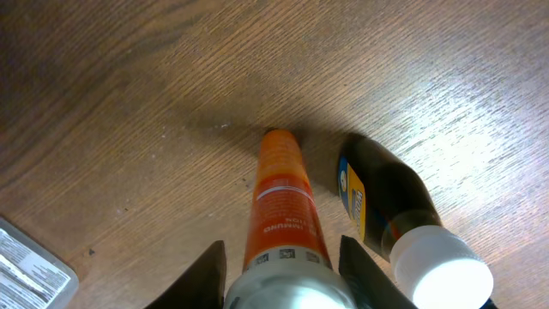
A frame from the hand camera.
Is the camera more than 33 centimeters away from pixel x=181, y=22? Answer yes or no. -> no
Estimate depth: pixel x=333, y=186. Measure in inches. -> 8.1 inches
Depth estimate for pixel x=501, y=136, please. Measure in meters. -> 0.196 meters
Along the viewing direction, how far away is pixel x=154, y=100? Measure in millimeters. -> 183 millimeters
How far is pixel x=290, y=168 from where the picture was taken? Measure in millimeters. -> 125 millimeters
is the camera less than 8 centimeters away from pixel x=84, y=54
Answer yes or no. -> no
